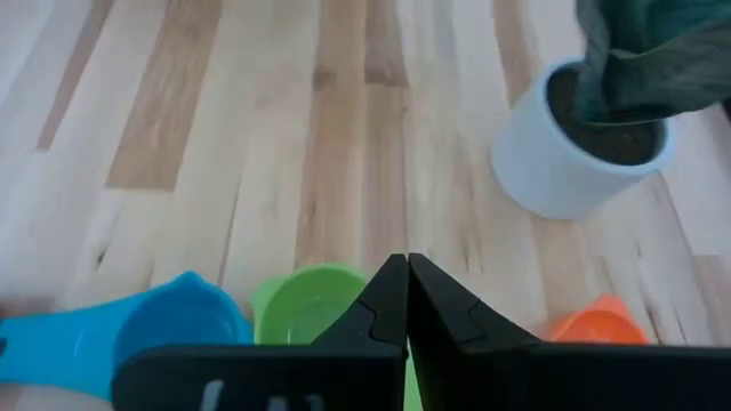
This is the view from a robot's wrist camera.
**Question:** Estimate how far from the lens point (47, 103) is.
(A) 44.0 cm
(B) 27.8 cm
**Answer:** (B)

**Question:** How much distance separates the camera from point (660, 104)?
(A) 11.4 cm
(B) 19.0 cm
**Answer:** (B)

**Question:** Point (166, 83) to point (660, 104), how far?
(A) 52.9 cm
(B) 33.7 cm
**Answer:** (B)

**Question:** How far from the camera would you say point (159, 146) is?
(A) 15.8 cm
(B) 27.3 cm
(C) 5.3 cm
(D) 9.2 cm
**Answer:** (B)

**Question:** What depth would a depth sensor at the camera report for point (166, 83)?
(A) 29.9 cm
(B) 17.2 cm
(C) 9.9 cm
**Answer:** (A)

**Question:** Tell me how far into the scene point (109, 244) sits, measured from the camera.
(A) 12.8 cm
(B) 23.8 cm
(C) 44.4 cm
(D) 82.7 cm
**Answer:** (B)

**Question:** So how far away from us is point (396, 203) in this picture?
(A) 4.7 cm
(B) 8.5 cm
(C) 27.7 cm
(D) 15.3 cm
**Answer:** (C)

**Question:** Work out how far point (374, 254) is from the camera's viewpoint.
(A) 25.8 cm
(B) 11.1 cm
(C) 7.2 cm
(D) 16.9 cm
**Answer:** (A)

